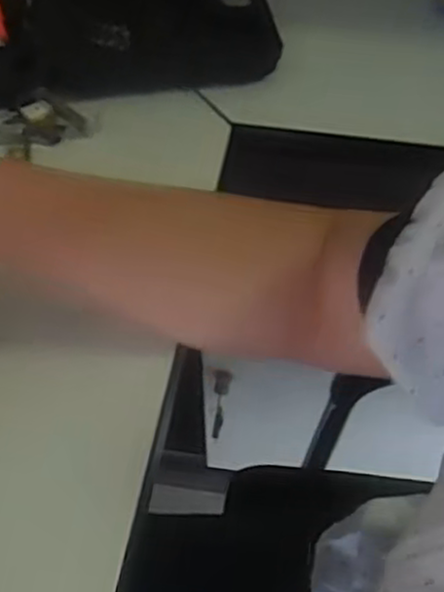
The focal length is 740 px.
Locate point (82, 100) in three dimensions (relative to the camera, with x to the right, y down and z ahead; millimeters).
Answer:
(-102, -143, 538)

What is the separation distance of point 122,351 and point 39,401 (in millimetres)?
54

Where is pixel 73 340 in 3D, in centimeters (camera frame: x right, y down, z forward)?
(-8.0, 2.3, 40.8)

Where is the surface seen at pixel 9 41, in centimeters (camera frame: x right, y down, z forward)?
(-16.0, -19.2, 55.2)

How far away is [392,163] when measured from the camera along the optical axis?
1.749 feet

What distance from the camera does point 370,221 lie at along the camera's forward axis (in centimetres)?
41.7

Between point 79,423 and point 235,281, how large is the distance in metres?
0.12

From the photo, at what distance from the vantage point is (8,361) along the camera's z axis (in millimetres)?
407

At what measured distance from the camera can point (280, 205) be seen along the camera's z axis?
0.42 metres

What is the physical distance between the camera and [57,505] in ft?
1.38

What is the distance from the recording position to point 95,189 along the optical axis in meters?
0.38

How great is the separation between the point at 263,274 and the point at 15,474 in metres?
0.18

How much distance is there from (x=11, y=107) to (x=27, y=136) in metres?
0.04

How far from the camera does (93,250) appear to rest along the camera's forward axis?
0.37m

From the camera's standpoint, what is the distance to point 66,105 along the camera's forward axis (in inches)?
20.93

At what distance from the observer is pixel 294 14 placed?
2.037 ft
